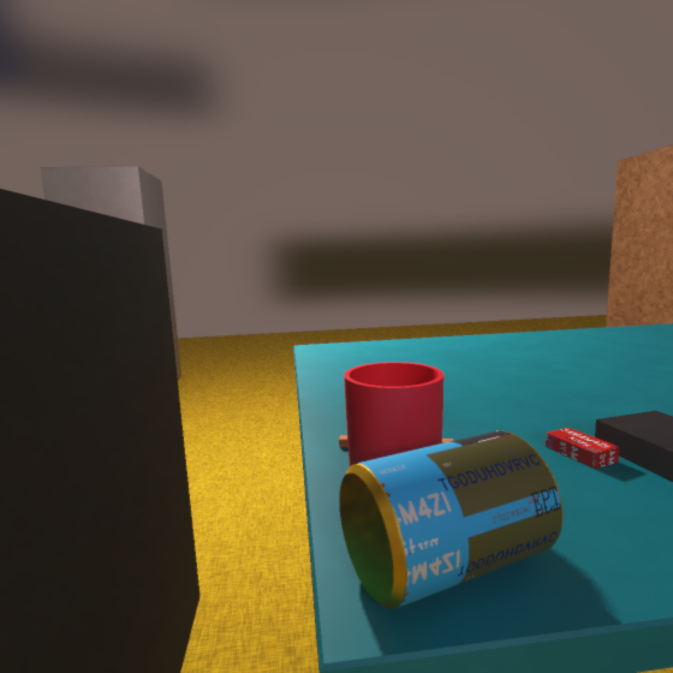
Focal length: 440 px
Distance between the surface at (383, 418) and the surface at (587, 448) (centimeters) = 18.9
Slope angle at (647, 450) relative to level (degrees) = 90
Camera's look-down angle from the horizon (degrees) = 10
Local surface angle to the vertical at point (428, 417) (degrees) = 1
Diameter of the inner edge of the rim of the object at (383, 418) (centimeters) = 7.5
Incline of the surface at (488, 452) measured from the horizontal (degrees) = 15
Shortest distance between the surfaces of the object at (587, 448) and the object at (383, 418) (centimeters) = 11.4
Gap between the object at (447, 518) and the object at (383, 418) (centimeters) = 4.0
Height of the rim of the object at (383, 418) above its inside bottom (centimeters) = 8.3
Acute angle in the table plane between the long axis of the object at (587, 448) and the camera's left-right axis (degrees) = 67
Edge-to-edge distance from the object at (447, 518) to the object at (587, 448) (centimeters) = 13.1
